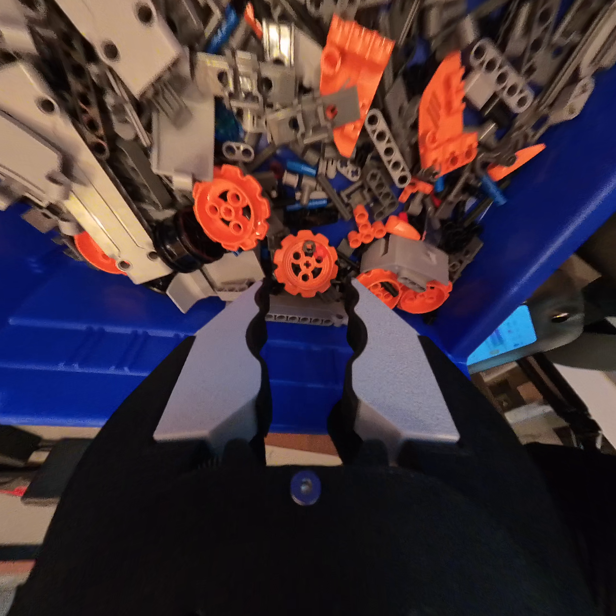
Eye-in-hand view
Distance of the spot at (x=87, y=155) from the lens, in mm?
Around 108 mm.

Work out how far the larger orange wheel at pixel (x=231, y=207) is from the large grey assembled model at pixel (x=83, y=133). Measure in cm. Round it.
6 cm or so.

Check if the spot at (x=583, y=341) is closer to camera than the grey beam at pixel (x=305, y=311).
Nope

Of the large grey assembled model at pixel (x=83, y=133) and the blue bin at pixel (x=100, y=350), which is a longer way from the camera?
The blue bin sits farther back.

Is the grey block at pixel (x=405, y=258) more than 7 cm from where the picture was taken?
Yep

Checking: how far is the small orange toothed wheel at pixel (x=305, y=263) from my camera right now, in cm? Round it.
14 cm from the camera.

